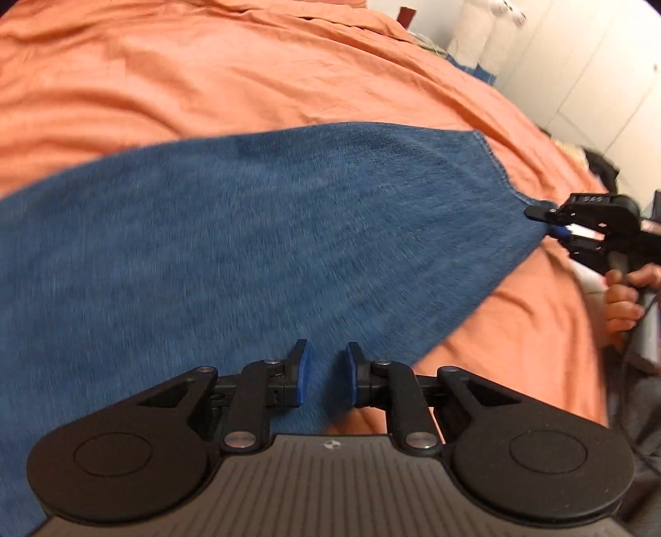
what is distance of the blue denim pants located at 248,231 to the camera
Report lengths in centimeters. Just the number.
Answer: 19.2
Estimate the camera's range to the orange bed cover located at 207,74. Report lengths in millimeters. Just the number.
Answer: 285
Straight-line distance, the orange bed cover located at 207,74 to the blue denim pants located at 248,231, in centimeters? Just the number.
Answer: 24.7
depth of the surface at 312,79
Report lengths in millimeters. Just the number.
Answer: 357
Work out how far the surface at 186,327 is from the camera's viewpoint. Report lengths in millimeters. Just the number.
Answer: 152
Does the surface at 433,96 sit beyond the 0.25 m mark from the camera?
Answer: Yes.
